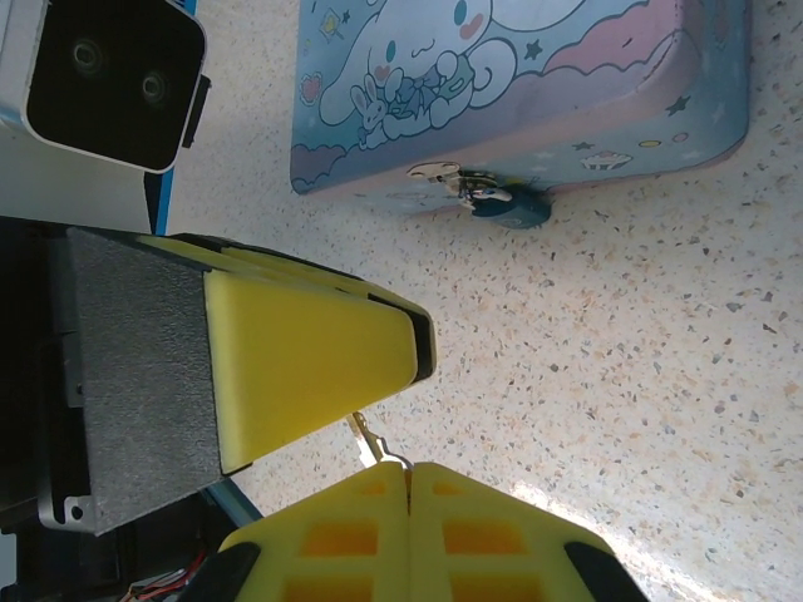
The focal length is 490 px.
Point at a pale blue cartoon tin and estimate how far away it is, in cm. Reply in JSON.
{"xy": [527, 75], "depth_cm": 14.0}
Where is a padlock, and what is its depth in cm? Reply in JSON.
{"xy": [508, 202], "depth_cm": 20.0}
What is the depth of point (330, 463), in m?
0.327
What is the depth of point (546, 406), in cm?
21.2
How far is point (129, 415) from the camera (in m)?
0.091
